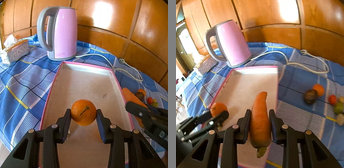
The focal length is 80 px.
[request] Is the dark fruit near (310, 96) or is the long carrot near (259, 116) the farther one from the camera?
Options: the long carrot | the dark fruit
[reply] the dark fruit
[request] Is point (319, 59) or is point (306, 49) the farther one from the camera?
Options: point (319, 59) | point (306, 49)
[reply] point (306, 49)
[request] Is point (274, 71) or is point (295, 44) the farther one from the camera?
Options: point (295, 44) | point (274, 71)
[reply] point (295, 44)
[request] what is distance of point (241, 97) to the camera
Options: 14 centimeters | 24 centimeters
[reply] 24 centimeters
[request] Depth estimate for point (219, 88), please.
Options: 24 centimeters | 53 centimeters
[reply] 24 centimeters
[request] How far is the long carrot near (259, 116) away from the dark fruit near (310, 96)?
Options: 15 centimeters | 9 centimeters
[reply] 15 centimeters
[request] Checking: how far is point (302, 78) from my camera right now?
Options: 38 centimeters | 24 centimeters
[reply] 24 centimeters
